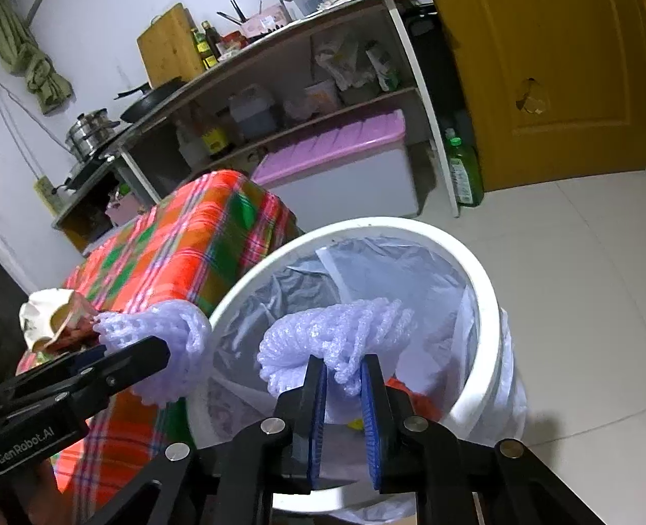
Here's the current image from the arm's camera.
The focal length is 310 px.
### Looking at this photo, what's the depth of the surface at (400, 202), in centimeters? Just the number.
99.0

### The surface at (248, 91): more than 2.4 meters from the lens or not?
no

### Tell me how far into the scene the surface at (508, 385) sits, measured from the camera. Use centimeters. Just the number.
14.8

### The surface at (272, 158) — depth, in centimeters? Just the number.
108.8

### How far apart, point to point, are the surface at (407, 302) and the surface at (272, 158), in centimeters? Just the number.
94.1

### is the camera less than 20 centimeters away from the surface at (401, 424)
yes

